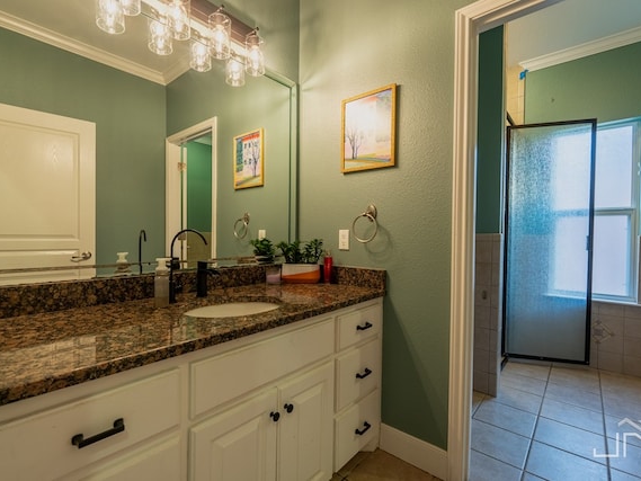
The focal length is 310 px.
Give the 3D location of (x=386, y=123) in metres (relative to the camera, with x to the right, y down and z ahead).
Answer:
(0.34, -0.61, 1.64)

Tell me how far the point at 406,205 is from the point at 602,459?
1.64 meters

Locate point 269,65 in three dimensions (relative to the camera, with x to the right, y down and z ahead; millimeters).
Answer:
(-323, -1099, 1954)

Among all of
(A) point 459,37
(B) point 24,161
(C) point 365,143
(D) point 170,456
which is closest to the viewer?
(D) point 170,456

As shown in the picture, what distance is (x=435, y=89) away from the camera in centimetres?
149

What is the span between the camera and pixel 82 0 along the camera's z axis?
1.18m

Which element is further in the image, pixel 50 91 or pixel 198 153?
pixel 198 153

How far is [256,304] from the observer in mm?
1436

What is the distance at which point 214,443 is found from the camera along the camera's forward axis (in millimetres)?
878

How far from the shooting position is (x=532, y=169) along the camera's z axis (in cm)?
283

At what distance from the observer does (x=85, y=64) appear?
1.16 meters

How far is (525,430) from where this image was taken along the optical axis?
6.10 feet

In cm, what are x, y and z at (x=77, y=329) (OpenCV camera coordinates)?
(-69, 25, 86)

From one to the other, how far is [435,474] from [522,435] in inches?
27.5

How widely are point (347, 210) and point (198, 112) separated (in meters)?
0.94

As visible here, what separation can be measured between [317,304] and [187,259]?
69 centimetres

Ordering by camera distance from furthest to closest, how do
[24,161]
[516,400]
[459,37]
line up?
1. [516,400]
2. [459,37]
3. [24,161]

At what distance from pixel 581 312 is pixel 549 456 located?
1605mm

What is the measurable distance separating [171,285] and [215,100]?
3.39 ft

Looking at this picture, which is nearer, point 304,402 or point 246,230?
point 304,402

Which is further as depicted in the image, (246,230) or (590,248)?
(590,248)

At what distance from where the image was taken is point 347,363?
4.59 feet

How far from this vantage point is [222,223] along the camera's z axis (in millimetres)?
1747
